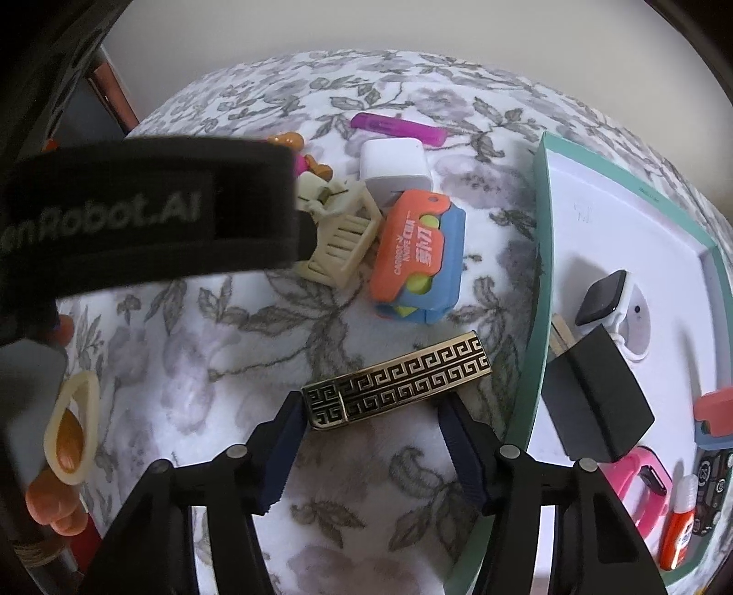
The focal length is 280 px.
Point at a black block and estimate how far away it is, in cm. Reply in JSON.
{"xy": [595, 398], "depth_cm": 7.6}
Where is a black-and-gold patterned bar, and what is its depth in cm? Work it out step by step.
Pixel: (398, 380)
Edge pixels: (388, 360), (403, 405)
Size in the image = √((403 - 388)² + (405 - 360)²) = 47 px
True size ≈ 2.0 cm
Distance from the camera = focal length × true size / size in the image = 280 × 2.0 / 47 = 11.9 cm
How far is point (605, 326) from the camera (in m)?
0.09
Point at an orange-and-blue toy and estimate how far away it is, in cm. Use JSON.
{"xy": [412, 252], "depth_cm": 12.5}
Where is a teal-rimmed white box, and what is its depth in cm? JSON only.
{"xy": [542, 274], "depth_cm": 11.7}
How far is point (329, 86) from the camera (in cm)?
24.5
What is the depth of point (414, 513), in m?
0.10
